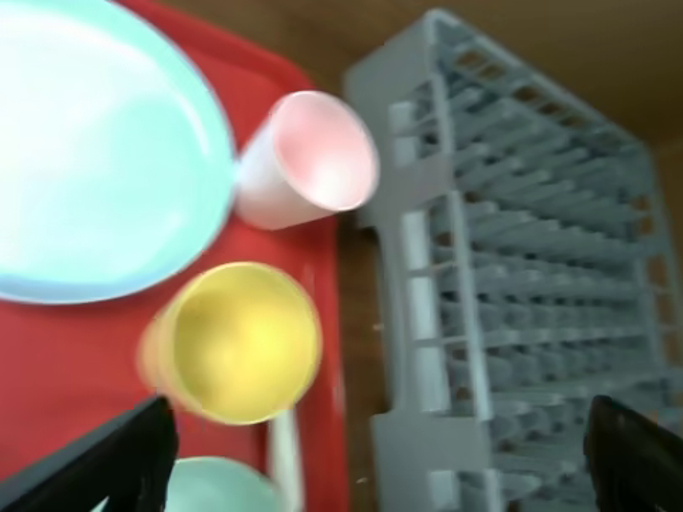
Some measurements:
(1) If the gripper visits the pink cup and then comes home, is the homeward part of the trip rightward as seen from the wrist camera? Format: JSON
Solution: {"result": "yes"}
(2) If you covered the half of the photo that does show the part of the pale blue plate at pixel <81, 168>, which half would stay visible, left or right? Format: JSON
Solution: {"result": "right"}
